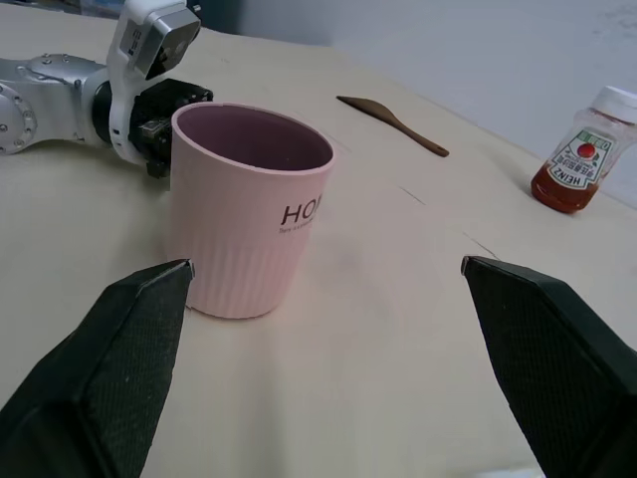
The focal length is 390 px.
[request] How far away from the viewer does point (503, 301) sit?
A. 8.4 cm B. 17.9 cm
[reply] A. 8.4 cm
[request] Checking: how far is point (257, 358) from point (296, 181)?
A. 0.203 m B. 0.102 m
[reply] B. 0.102 m
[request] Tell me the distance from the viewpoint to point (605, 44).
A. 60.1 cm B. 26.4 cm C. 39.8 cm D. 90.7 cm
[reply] A. 60.1 cm
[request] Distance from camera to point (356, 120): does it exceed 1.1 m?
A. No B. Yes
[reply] A. No
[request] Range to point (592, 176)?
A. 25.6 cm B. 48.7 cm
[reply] B. 48.7 cm
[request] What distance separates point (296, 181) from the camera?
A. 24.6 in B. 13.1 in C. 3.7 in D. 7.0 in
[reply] D. 7.0 in
